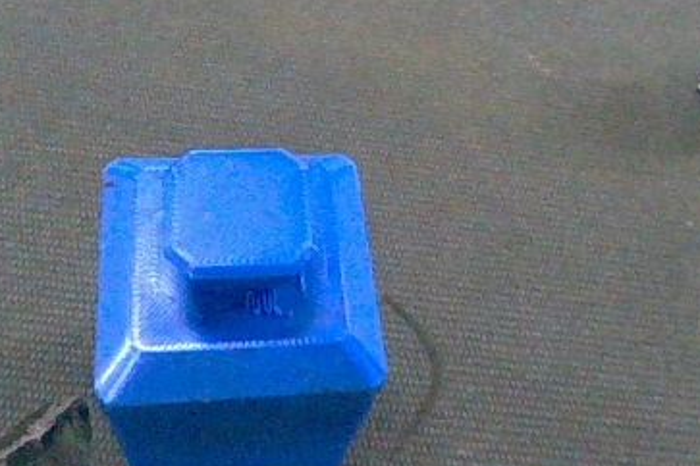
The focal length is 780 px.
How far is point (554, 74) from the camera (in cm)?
27.3
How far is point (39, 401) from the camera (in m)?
0.19
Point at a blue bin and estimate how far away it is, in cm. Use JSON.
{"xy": [238, 339], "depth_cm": 12.1}
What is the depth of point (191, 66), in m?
0.25
